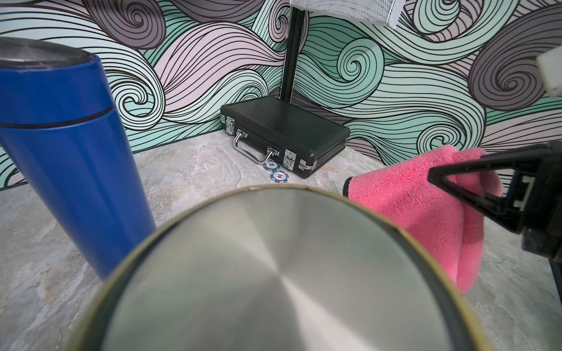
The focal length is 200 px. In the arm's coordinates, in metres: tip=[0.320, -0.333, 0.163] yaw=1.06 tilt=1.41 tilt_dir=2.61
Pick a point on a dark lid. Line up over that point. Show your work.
Dark lid: at (61, 56)
Going straight down, the gripper lands: below the image
Gap right in the image ≈ -0.137 m
Gap up in the image ≈ 0.086 m
Image right, in the arm's axes = (cos(yaw), sin(yaw)) = (cos(1.06), sin(1.06)) = (0.489, 0.872)
Image up, in the arm's axes = (-sin(yaw), cos(yaw)) = (-0.872, 0.489)
Move = gap right * image right + gap up * image up = -0.137 * (0.489, 0.872) + 0.086 * (-0.872, 0.489) = (-0.142, -0.077) m
Goal = tip + move = (0.320, -0.333) + (-0.142, -0.077) = (0.178, -0.410) m
Length of the move = sqrt((-0.142)^2 + (-0.077)^2) = 0.162 m
Lined up to begin with (within 0.02 m)? 0.162 >= 0.02, so no
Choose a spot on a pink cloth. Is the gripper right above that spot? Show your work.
Pink cloth: at (395, 190)
Going straight down, the gripper lands: below the image
Gap right in the image ≈ 0.152 m
Gap up in the image ≈ 0.144 m
Image right, in the arm's axes = (cos(yaw), sin(yaw)) = (cos(1.06), sin(1.06)) = (0.489, 0.872)
Image up, in the arm's axes = (-sin(yaw), cos(yaw)) = (-0.872, 0.489)
Move = gap right * image right + gap up * image up = 0.152 * (0.489, 0.872) + 0.144 * (-0.872, 0.489) = (-0.051, 0.203) m
Goal = tip + move = (0.320, -0.333) + (-0.051, 0.203) = (0.269, -0.130) m
Length of the move = sqrt((-0.051)^2 + 0.203^2) = 0.209 m
Lined up (within 0.02 m)? 0.209 >= 0.02, so no
